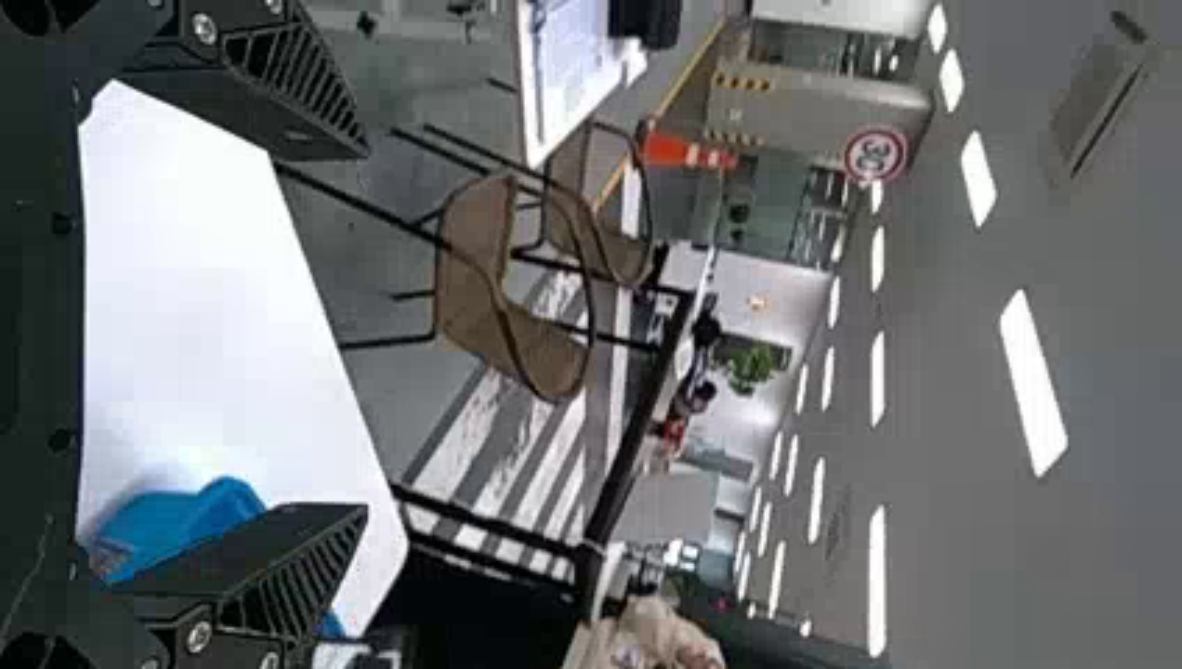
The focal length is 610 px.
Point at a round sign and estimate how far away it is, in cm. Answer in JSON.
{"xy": [876, 149], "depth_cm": 450.2}
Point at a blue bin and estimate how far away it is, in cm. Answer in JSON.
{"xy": [165, 522], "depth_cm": 39.6}
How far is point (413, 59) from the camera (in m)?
1.884
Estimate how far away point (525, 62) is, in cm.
100.1
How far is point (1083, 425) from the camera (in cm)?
277.5
